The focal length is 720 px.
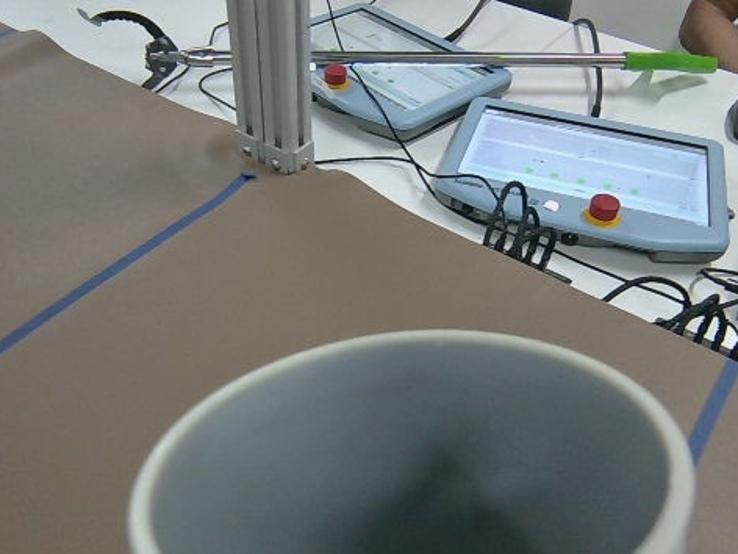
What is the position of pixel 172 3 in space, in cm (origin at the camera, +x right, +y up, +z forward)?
(-30.7, 42.7, 113.2)

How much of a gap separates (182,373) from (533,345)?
14.35 inches

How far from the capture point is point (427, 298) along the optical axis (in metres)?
0.527

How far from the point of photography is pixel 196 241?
1.844 ft

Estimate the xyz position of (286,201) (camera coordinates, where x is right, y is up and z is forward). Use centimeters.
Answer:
(-6.9, 6.3, 60.3)

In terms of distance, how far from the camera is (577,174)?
30.87 inches

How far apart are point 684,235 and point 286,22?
0.434 m

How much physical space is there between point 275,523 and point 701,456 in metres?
0.371

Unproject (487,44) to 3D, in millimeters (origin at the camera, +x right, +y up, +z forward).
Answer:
(177, 348, 1085)

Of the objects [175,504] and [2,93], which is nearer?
[175,504]

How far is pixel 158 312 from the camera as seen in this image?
0.505 metres

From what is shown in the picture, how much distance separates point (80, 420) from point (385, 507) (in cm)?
33.4

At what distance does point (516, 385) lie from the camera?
14.2 centimetres

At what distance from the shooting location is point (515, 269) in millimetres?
554

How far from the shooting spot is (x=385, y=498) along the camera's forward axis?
0.154 metres

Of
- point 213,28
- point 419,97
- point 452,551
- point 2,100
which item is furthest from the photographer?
point 213,28

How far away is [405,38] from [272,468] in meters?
0.950

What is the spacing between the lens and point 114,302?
510 millimetres

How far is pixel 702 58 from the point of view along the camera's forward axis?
1006 millimetres

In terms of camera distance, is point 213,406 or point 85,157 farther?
point 85,157

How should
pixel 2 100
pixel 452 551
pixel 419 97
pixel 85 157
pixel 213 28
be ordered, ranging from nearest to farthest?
pixel 452 551 → pixel 85 157 → pixel 2 100 → pixel 419 97 → pixel 213 28

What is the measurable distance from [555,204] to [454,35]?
420 mm

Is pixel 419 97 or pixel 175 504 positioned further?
pixel 419 97
